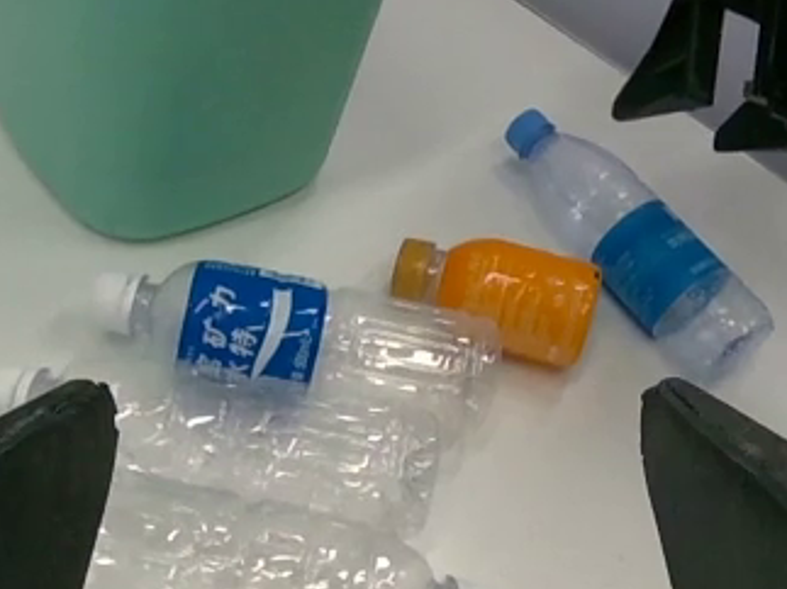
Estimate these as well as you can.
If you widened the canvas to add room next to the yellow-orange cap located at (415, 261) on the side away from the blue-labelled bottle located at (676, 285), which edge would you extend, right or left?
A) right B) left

B)

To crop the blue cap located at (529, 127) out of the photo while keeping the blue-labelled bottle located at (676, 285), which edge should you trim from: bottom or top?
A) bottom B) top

B)

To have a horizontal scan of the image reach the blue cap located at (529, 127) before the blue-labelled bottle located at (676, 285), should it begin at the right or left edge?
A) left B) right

A)

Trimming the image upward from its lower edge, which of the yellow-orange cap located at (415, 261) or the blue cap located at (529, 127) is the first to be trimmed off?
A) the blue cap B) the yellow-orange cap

B)

